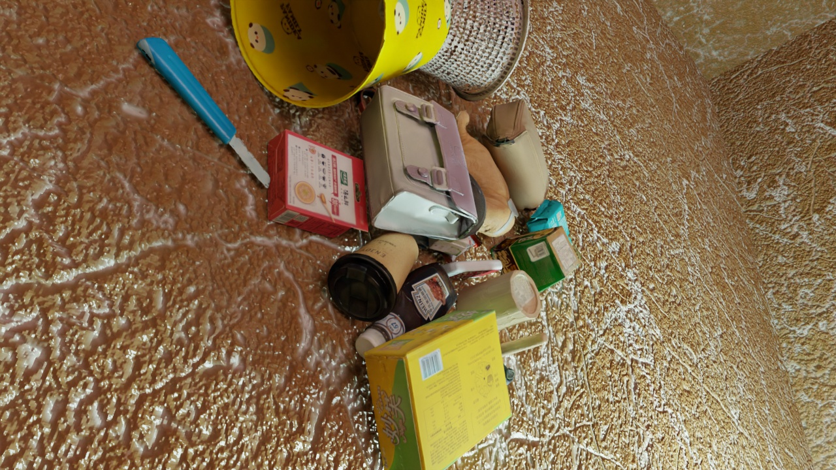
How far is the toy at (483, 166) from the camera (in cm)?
104.5
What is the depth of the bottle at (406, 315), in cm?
81.8
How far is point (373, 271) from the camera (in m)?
0.73
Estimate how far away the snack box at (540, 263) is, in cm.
107.1
